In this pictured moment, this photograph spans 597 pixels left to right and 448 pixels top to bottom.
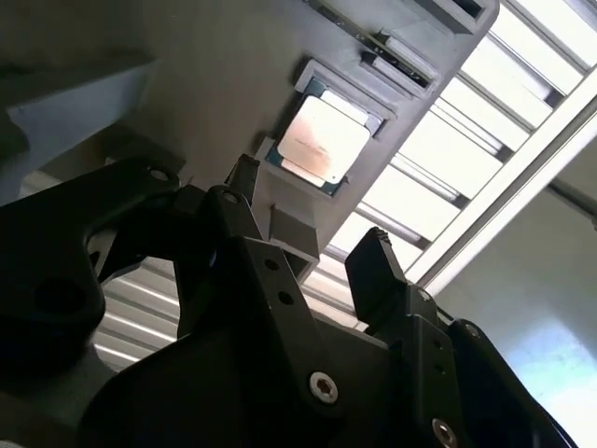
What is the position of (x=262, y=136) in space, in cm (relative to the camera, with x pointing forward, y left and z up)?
(21.7, 2.1, 5.1)

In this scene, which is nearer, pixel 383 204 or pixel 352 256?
pixel 352 256

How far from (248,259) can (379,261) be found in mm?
67

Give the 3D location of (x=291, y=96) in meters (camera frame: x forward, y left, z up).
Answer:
(0.207, 0.004, 0.071)

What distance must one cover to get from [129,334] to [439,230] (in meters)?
0.259

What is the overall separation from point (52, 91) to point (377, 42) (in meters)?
0.135

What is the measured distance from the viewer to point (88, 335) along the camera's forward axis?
0.198 ft

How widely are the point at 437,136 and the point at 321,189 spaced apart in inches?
3.18

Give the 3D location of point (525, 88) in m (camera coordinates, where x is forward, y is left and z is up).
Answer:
(0.217, -0.135, 0.080)

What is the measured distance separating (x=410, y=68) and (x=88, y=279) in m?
0.168

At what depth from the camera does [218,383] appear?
2.57 inches

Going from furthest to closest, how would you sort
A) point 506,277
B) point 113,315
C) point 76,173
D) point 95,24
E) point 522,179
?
point 506,277, point 113,315, point 522,179, point 76,173, point 95,24

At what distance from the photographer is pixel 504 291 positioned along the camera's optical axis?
750 millimetres

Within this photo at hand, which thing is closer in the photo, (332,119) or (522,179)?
(332,119)

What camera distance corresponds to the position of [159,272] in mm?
273

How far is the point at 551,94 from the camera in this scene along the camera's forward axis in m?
0.219

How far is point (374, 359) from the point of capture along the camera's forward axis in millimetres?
86

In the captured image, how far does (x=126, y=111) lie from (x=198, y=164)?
0.049 metres

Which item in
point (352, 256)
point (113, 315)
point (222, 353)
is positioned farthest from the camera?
point (113, 315)

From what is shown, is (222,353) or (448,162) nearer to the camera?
(222,353)

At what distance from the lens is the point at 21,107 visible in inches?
3.71

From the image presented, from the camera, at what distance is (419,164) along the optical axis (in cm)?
23.8

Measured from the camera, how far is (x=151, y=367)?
0.204ft
